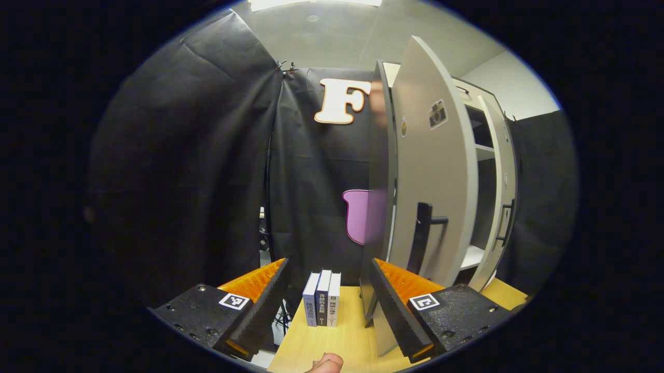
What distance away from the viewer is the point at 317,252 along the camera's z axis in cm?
70.4

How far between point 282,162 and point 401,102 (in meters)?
0.514

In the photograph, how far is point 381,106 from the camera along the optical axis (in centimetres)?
39.9

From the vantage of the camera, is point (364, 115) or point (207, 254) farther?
point (364, 115)

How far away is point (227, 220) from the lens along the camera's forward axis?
0.478 m

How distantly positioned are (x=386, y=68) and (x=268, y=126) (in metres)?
0.503

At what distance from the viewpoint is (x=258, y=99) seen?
1.660 feet

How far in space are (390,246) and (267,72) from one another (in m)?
0.852

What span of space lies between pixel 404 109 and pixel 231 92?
493 mm

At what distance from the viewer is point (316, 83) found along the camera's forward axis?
0.663 meters

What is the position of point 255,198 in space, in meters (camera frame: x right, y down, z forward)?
(-0.285, 0.038, 0.581)

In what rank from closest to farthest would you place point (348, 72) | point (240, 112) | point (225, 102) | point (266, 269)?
point (266, 269) < point (225, 102) < point (240, 112) < point (348, 72)

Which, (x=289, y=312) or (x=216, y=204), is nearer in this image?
(x=216, y=204)

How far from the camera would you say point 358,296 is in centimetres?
63.3

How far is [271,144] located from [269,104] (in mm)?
203

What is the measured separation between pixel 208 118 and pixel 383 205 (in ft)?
1.764

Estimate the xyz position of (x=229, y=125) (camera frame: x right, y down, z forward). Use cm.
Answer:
(-31.6, -22.6, 41.1)

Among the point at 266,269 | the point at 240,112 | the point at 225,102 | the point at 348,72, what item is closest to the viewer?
the point at 266,269

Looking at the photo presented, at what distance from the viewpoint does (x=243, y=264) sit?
0.521 meters

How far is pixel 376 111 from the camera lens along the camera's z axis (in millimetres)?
480

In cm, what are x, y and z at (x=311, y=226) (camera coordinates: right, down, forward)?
(-8.4, 18.1, 70.0)

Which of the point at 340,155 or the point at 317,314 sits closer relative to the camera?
the point at 317,314

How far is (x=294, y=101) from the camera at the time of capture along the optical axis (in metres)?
0.675
